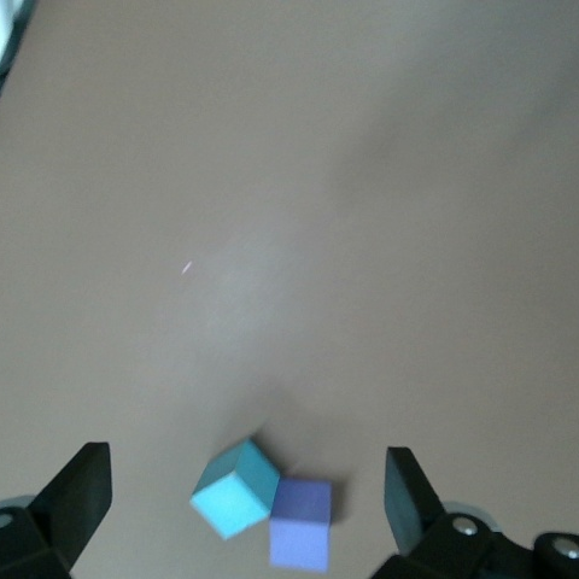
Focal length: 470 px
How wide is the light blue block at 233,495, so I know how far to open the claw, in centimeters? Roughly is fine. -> 9 centimeters
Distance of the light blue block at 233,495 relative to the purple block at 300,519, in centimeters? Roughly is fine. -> 7 centimeters
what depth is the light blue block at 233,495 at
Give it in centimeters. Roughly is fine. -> 47 centimeters
